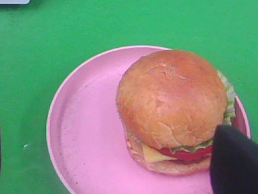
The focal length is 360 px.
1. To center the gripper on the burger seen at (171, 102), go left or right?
right
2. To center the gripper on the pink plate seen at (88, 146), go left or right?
left
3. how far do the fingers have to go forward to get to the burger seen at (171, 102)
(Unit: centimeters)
17.0 cm
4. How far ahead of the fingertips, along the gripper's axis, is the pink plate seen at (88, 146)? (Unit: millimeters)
223 mm
